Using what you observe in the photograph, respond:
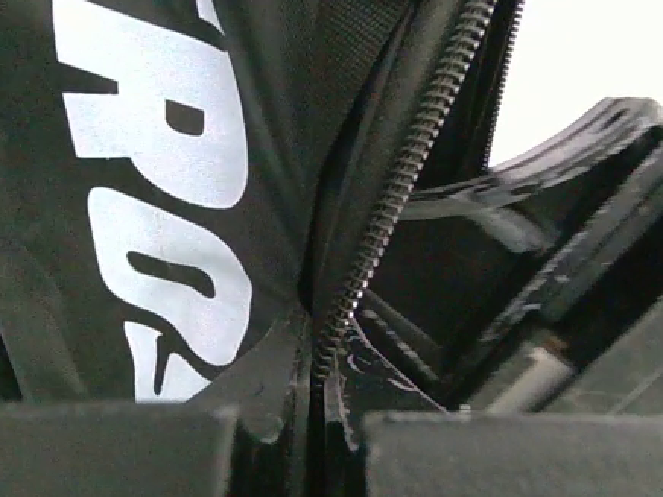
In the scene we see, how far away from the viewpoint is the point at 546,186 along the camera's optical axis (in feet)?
0.40

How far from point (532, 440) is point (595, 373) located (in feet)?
0.30

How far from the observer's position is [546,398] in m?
0.12

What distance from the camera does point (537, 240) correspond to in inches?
5.08

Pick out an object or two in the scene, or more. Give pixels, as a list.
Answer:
- zipper [429, 120]

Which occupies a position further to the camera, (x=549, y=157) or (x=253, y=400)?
(x=549, y=157)

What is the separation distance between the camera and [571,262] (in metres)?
0.12

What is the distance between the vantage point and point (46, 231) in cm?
22.3

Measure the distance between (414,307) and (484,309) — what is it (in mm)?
18

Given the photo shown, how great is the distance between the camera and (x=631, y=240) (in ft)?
0.38

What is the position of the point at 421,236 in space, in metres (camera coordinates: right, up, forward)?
(0.022, 0.003, 0.143)

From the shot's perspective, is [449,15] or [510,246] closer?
[449,15]

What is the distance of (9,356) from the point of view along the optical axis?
0.754 feet

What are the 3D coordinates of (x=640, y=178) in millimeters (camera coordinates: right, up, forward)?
(59, 13, 113)

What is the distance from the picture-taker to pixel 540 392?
0.12 m

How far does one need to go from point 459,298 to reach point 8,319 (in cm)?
17.6

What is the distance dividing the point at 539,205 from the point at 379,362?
0.05 metres
